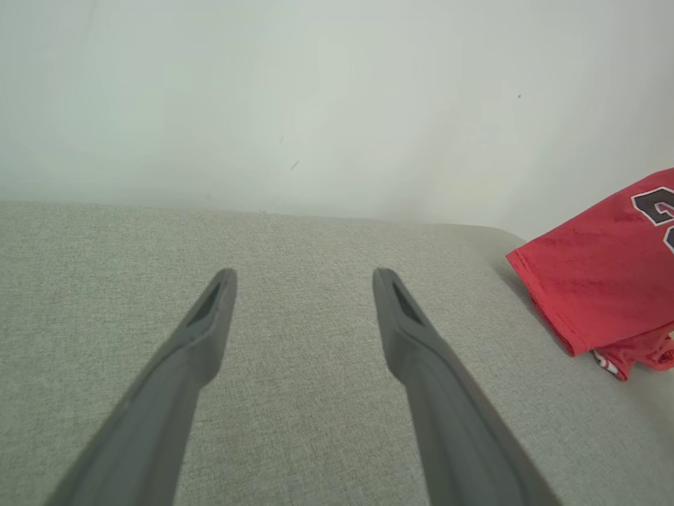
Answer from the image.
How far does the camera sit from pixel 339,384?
about 21.5 cm

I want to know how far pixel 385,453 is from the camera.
about 19.2 cm

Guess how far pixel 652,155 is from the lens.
about 98.0 cm

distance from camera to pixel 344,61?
about 44.1 cm

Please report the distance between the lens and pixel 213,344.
about 8.2 cm

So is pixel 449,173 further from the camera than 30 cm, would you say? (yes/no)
yes

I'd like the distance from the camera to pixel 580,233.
about 41.4 cm

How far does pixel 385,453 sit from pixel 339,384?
about 4.4 cm

